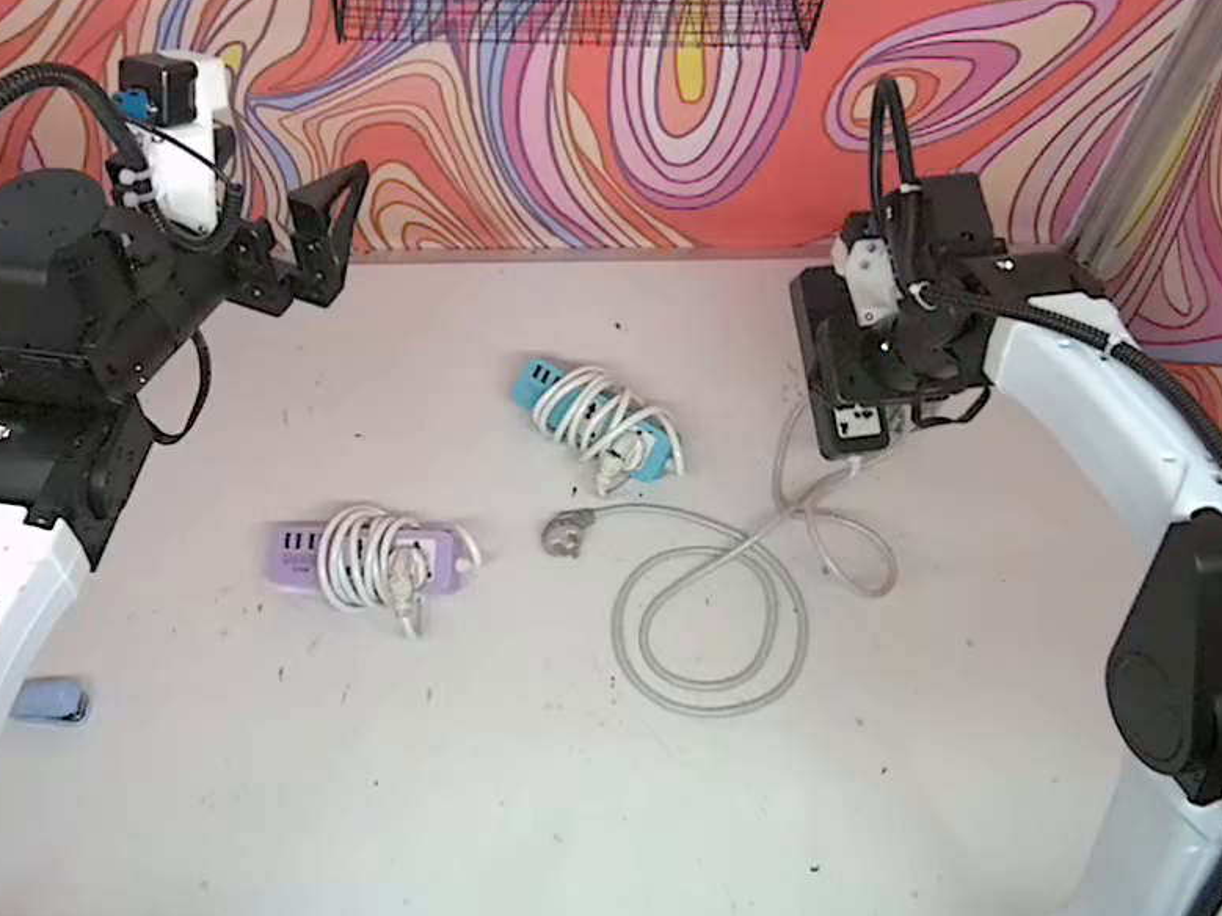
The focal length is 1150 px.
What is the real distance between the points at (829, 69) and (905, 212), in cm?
39.1
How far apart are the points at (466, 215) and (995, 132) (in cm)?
54.3
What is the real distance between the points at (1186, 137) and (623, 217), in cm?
54.4
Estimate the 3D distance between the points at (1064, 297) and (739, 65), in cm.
51.9
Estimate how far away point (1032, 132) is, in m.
1.157
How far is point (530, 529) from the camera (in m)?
1.013
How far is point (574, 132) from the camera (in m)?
1.153
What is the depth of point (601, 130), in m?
1.153
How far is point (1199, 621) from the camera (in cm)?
49.4
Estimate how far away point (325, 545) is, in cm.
92.8
